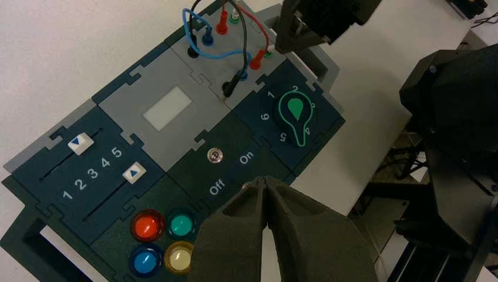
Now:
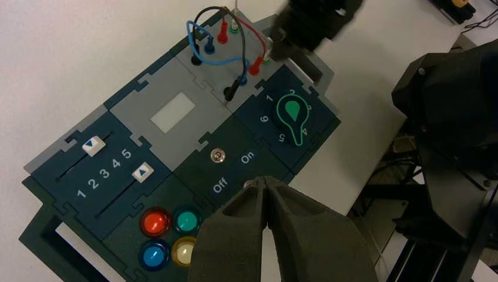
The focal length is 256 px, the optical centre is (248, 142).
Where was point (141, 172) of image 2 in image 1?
[133, 173]
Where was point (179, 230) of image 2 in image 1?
[173, 234]
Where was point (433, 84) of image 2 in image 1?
[444, 84]
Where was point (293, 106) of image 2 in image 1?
[296, 103]
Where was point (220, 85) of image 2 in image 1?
[219, 80]
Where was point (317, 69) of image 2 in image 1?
[322, 64]
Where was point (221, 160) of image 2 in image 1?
[218, 160]
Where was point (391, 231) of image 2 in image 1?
[390, 232]
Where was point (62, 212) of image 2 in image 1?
[46, 215]
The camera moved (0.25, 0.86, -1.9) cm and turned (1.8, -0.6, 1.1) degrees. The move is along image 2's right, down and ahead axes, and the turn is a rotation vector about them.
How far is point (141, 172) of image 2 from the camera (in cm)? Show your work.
Same point in image 1: (133, 173)
Lens distortion: small
Without the rotation = (133, 173) rotated by (-1.8, 0.6, -1.1) degrees = (136, 183)
Parallax in y = 183 − 172 = 11 px
Pixels from centre = 183 − 142 = 41 px
Depth = (focal length × move down − pixels from centre × move ahead) ÷ parallax = (256 × 0.86 − 41 × (-1.9)) ÷ 11 = (220.16 − (-77.9)) ÷ 11 = 298.06 ÷ 11 = 27.1 cm
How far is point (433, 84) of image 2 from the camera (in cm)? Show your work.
Same point in image 1: (444, 84)
Lens distortion: small
Without the rotation = (444, 84) rotated by (-1.8, 0.6, -1.1) degrees = (446, 88)
Parallax in x = 446 − 433 = 13 px
Pixels from centre = 446 − 248 = 198 px
Depth = (focal length × move right − pixels from centre × move ahead) ÷ parallax = (256 × 0.25 − 198 × (-1.9)) ÷ 13 = (64 − (-376.2)) ÷ 13 = 440.2 ÷ 13 = 33.9 cm
